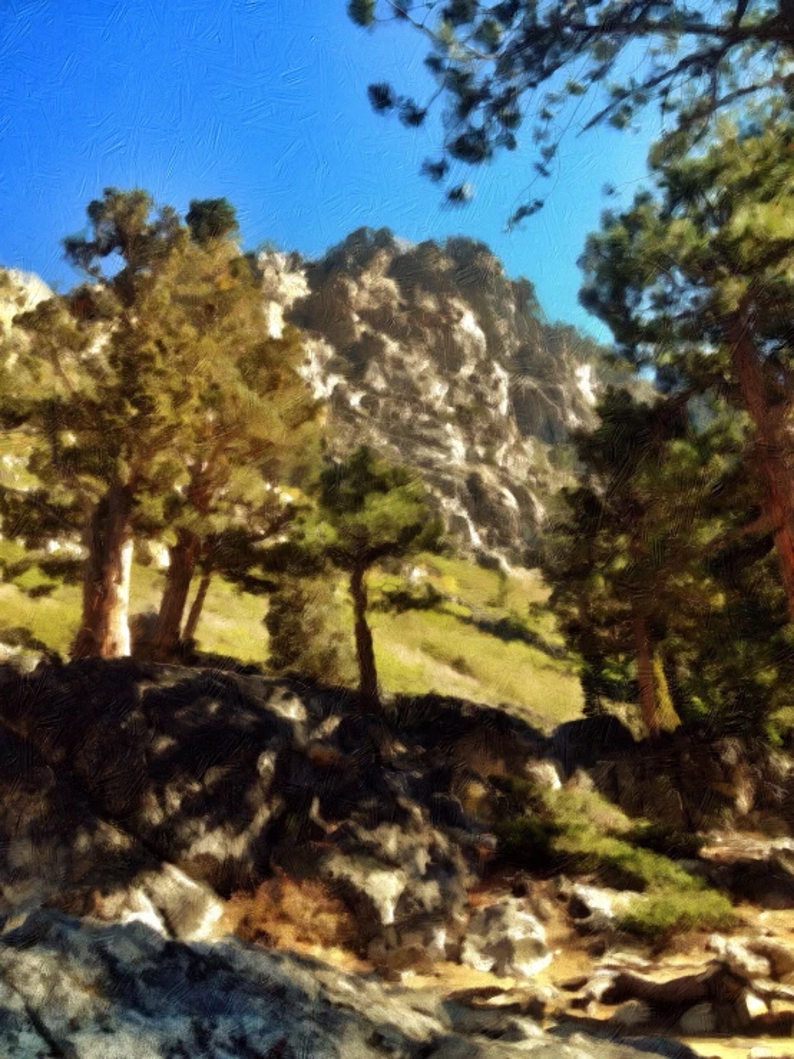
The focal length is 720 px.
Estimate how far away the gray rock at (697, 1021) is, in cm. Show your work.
Edge pixels: (678, 1023), (716, 1023)
Real size ≈ 24.7 cm
Apparent size = 716 − 678 = 38 px
Depth = focal length × real size / apparent size = 720 × 24.7 / 38 = 468.0 cm
